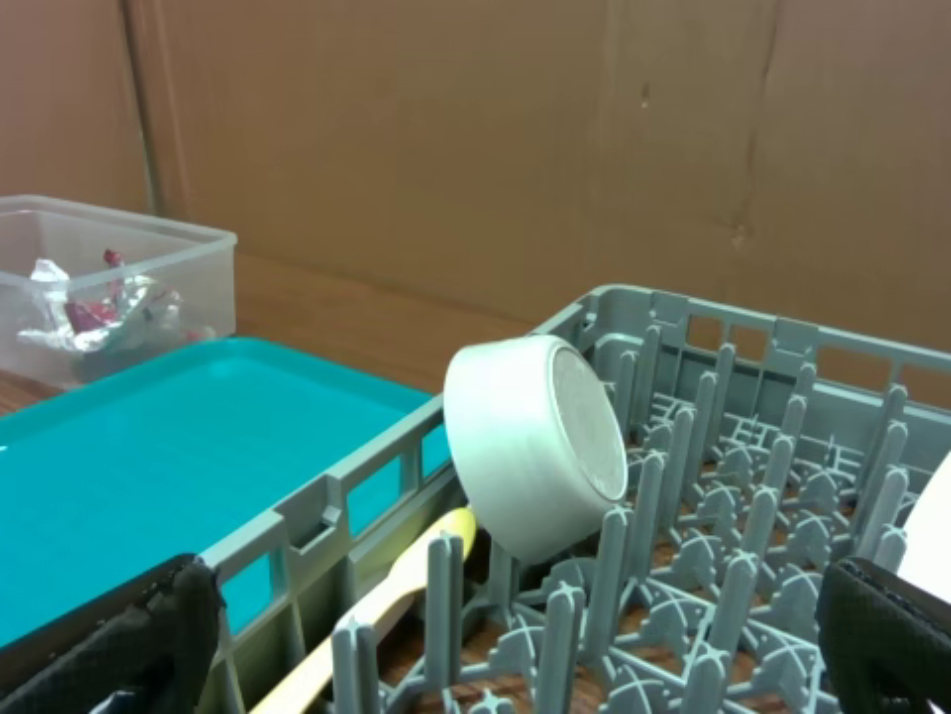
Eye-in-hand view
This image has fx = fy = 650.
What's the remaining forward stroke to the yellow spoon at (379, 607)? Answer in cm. Only counting the approach direction, the yellow spoon at (379, 607) is forward of the fingertip plane by 13.0 cm.
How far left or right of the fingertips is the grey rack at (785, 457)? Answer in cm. The lateral move that lines the hand up with the grey rack at (785, 457) is 16.2 cm right.
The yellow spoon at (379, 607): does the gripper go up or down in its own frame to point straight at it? In the tool frame, the vertical direction toward the yellow spoon at (379, 607) is down.
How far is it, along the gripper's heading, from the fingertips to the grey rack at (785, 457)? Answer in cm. The fingertips would come level with the grey rack at (785, 457) after a forward move of 26.0 cm.
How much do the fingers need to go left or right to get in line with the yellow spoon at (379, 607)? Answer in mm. The horizontal offset in the image from the tool tip to the yellow spoon at (379, 607) is 59 mm left.
